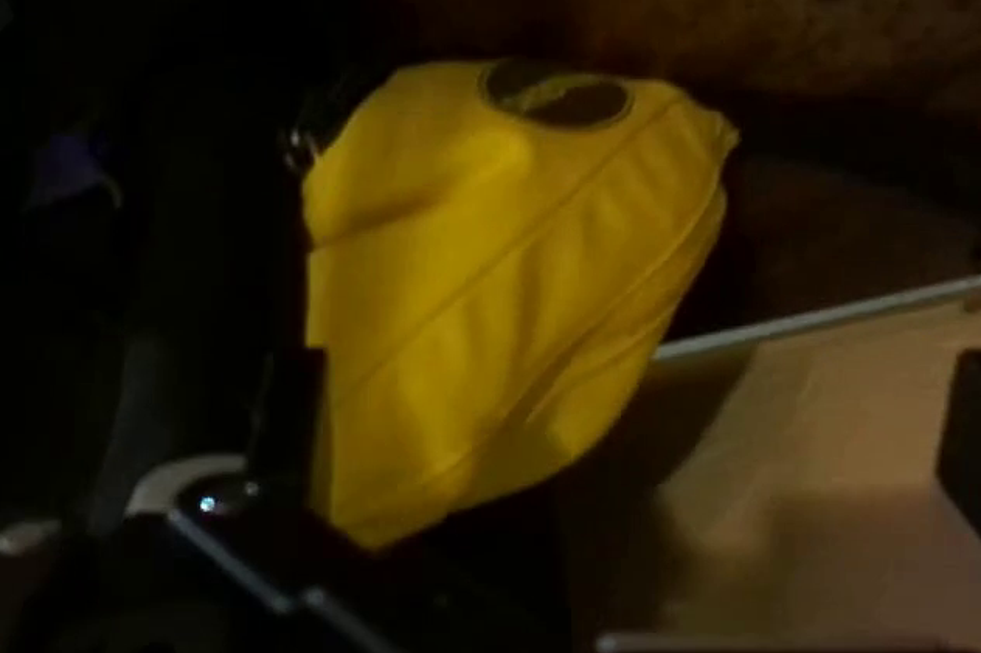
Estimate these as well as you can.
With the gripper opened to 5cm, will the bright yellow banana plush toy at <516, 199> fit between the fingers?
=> no
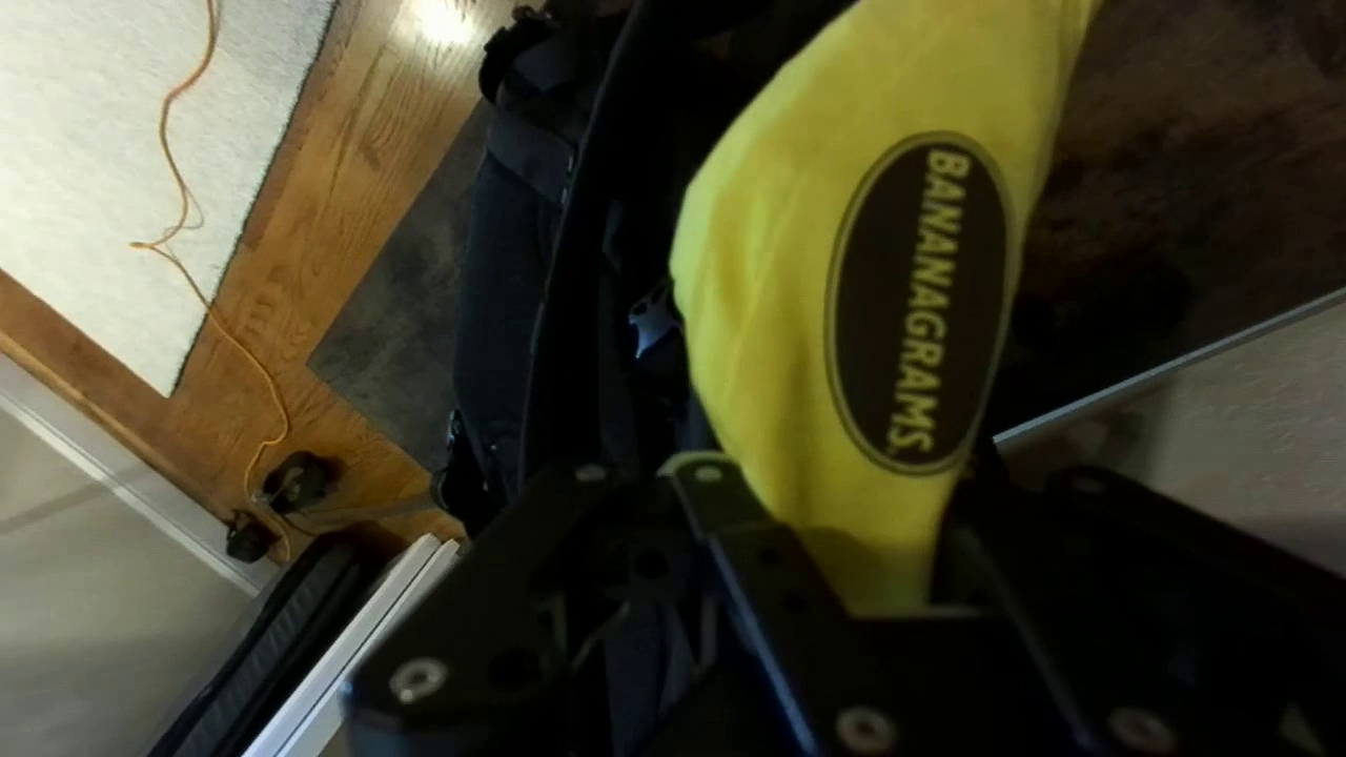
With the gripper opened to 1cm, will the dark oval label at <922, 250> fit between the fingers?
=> no
